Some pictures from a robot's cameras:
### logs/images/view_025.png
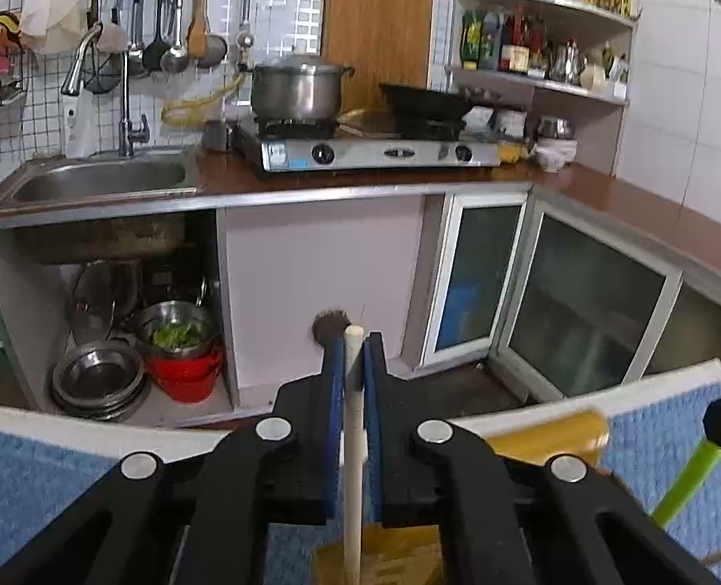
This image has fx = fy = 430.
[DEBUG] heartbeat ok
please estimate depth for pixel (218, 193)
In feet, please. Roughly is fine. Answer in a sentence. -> The depth is 3 feet.
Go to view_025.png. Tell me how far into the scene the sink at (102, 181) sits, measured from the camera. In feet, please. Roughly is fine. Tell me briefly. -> About 3 feet from the camera.
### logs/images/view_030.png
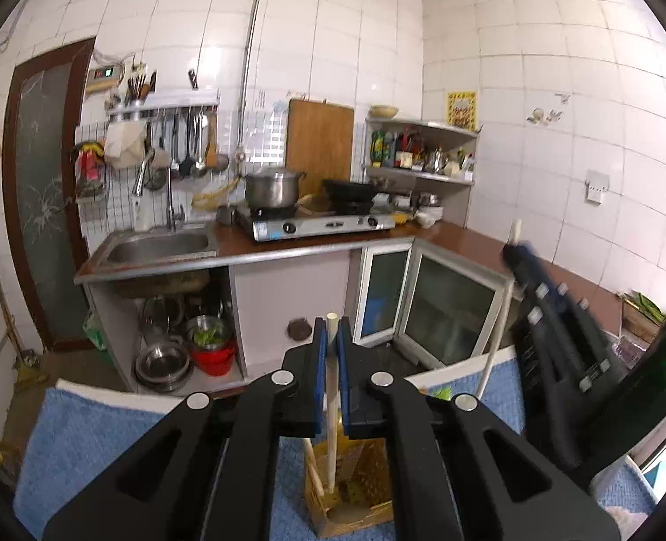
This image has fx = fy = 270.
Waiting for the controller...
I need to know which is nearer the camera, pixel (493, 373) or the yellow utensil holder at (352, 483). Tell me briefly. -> Going with the yellow utensil holder at (352, 483).
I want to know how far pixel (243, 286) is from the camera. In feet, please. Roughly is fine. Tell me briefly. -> 3 feet.
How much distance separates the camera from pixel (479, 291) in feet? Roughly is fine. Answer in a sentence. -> It's about 3 feet away.
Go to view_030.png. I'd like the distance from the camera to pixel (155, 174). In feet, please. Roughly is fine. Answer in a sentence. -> Its depth is about 3 feet.
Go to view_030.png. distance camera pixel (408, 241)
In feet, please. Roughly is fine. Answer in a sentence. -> I'd say 4 feet.
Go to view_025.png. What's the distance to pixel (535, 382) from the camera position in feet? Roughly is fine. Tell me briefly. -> Roughly 4 feet from the viewpoint.
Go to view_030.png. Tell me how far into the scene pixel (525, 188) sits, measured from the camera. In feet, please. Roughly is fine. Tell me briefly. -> Estimated at 4 feet.
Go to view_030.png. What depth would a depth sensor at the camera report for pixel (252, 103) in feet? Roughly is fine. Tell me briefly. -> Approximately 4 feet.
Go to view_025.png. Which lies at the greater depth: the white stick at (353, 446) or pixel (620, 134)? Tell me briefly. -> Looks like pixel (620, 134).
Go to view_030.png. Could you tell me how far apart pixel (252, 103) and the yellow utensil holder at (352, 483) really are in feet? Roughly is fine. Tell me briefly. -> Close to 5 feet.
